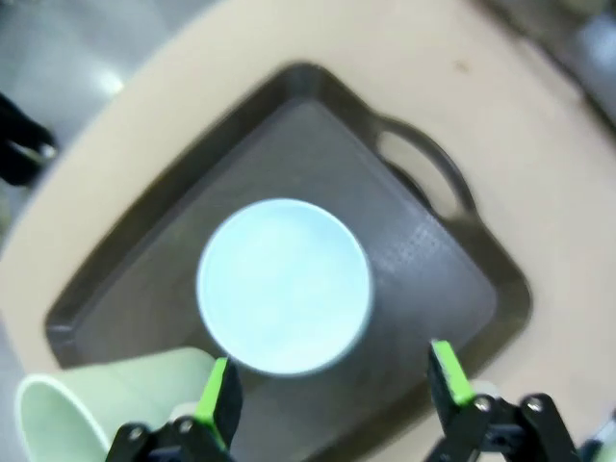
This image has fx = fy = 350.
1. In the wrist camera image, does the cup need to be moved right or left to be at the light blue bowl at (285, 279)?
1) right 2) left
1)
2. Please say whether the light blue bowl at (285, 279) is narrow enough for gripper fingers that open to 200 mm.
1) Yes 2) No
1)
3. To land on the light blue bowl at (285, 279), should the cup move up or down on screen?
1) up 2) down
1)
